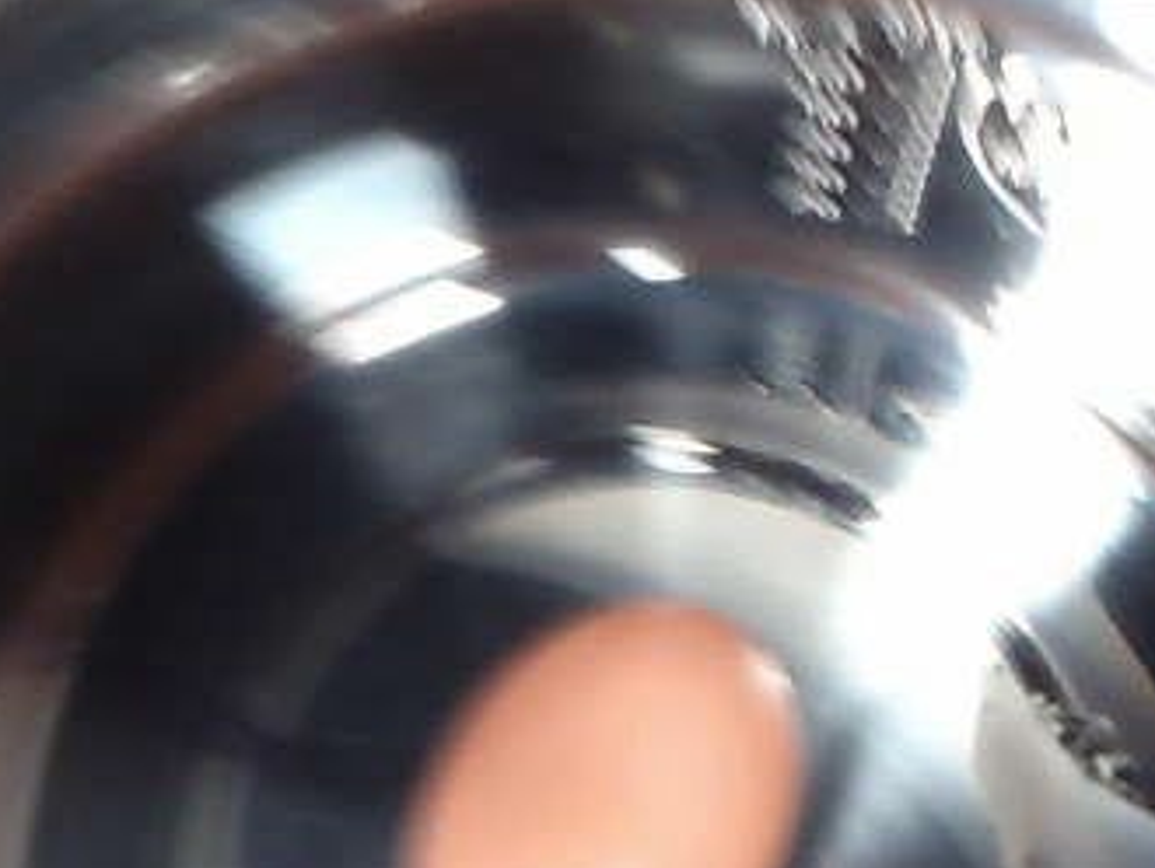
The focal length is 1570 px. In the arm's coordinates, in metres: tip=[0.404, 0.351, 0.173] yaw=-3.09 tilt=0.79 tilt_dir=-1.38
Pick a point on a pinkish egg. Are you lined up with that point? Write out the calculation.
Pinkish egg: pixel (603, 820)
Where the gripper would land if it went straight down: (513, 851)
Offset right in the picture ≈ 0.011 m
Offset up in the picture ≈ 0.003 m
Picture right, in the arm's axes = (cos(yaw), sin(yaw)) = (cos(-3.09), sin(-3.09)) = (-0.999, -0.052)
Picture up, in the arm's axes = (-sin(yaw), cos(yaw)) = (0.052, -0.999)
Move = offset right × picture right + offset up × picture up = 0.011 × (-0.999, -0.052) + 0.003 × (0.052, -0.999) = (-0.011, -0.004) m
New position = tip + move = (0.404, 0.351) + (-0.011, -0.004) = (0.393, 0.347) m
Length of the move = √((-0.011)² + (-0.004)²) = 0.012 m
Lined up (within 0.02 m)? 0.012 < 0.02, so yes
